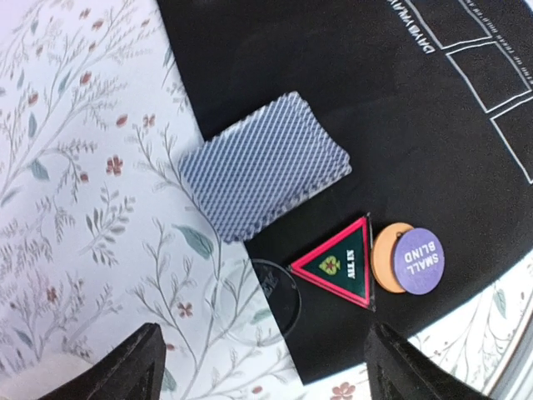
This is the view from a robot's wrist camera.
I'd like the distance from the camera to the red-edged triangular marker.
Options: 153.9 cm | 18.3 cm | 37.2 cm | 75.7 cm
18.3 cm
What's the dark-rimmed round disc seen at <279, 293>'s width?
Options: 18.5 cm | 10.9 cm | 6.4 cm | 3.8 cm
6.4 cm
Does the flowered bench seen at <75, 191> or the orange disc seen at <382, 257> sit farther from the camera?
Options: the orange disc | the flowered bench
the flowered bench
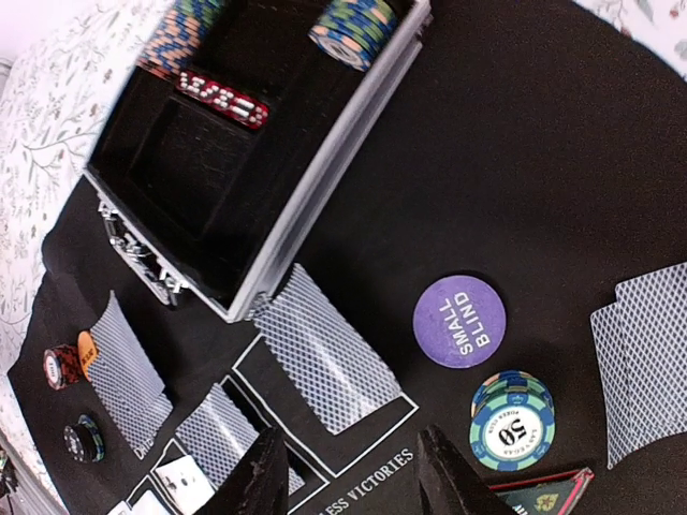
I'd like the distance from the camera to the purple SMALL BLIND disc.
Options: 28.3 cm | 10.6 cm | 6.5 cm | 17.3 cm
17.3 cm
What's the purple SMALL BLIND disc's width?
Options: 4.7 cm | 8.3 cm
4.7 cm
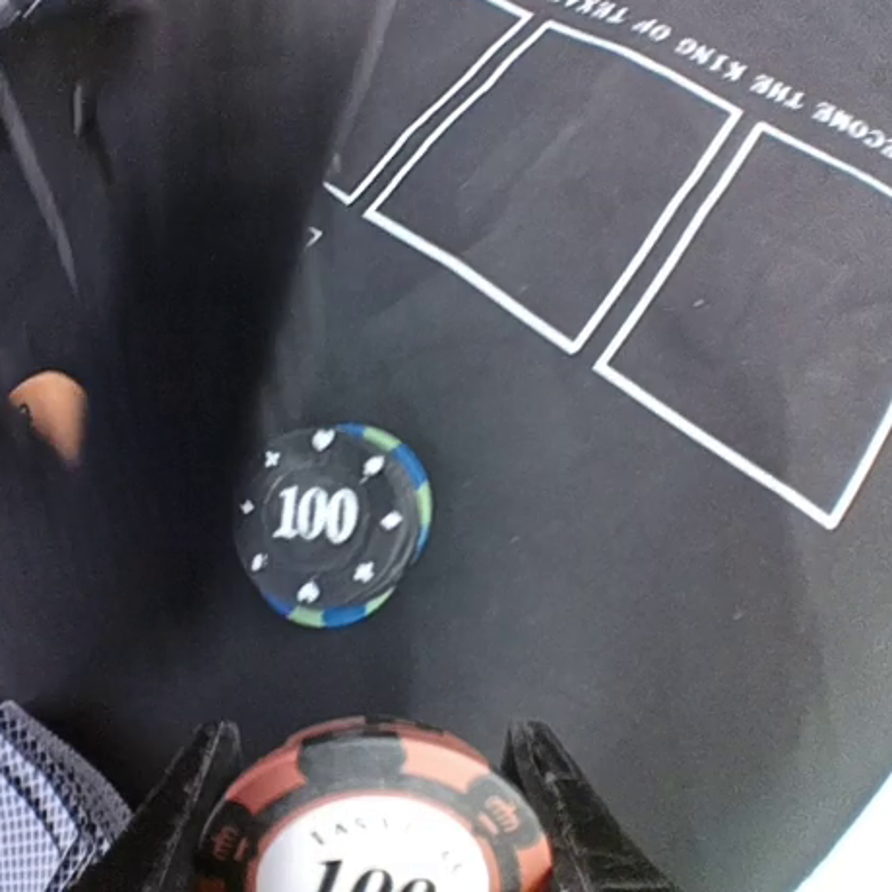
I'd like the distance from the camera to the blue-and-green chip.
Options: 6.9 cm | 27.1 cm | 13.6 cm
13.6 cm
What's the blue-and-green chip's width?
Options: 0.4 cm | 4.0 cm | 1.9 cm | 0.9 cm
4.0 cm
